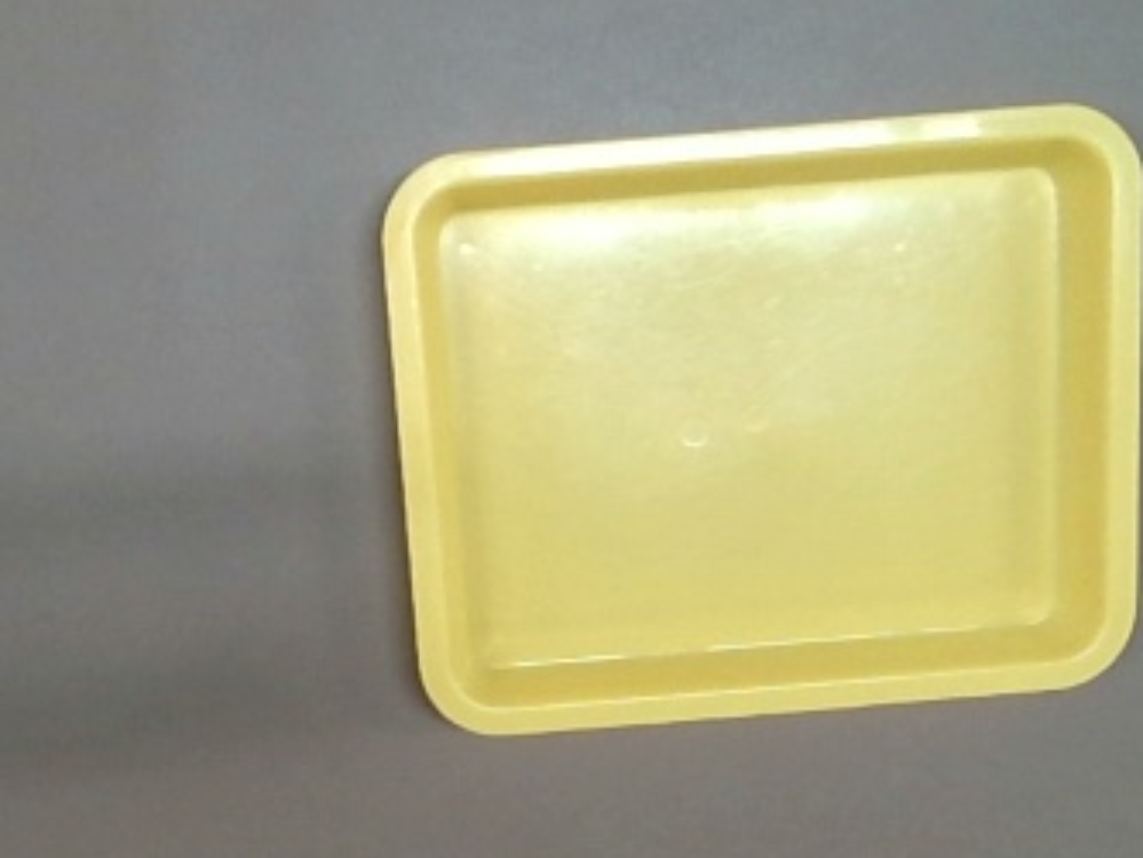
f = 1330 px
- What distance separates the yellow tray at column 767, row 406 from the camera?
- Estimated at 24.2 in.
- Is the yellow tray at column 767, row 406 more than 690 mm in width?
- No
